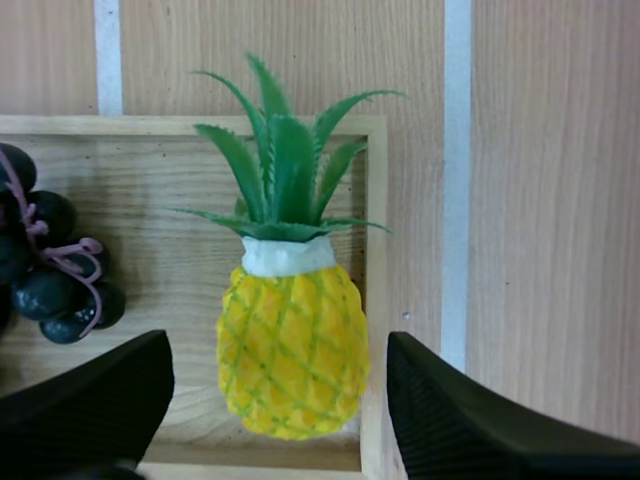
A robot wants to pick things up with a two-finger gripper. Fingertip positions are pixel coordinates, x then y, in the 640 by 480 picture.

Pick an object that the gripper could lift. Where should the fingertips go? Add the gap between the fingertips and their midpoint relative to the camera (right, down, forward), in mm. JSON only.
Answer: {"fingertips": [[210, 254], [388, 269]], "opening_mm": 69, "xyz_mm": [-9, 7, 149]}

